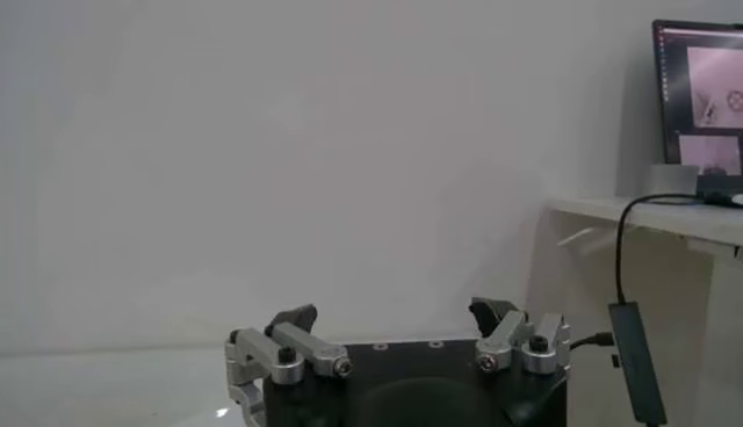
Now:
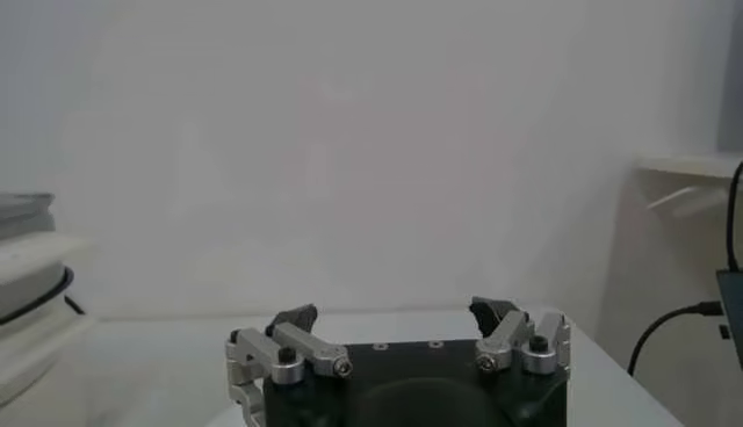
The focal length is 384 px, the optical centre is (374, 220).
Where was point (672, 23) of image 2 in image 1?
[577, 83]
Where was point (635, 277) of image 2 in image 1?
[548, 310]
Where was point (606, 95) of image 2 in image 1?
[523, 140]
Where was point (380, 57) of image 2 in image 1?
[314, 88]
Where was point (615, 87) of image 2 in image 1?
[531, 134]
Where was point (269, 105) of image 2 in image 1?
[199, 125]
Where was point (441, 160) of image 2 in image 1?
[371, 191]
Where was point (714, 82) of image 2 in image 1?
[611, 137]
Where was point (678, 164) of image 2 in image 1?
[580, 207]
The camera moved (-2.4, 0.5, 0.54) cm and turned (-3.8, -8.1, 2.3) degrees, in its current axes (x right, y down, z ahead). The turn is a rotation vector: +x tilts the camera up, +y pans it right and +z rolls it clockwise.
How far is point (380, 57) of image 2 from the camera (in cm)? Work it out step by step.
In image 1: (314, 88)
Lens distortion: small
With the camera's turn undone = (314, 88) rotated by (3.8, 8.1, -2.3) degrees = (362, 62)
Disparity in x = 362 − 380 = -18 px
Pixels from centre = 362 − 374 = -12 px
Depth = (focal length × move right − pixels from centre × move ahead) / disparity = (384 × (-2.4) − (-12) × 0.54) / (-18) = (-921.6 − (-6.48)) / (-18) = -915.12 / (-18) = 50.8 cm
